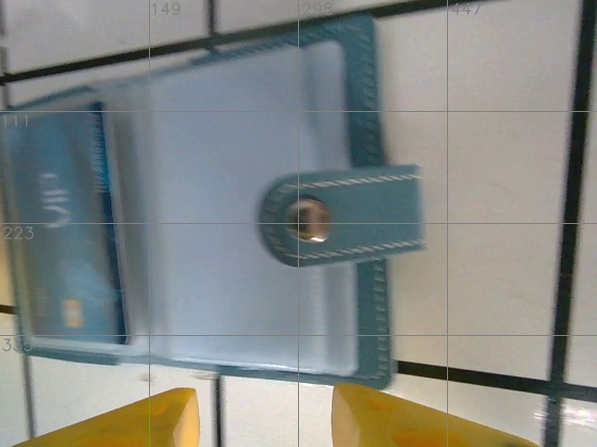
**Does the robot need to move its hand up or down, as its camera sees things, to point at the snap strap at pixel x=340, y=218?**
up

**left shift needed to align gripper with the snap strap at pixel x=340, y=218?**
no

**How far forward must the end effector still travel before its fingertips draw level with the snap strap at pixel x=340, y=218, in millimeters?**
24 millimeters

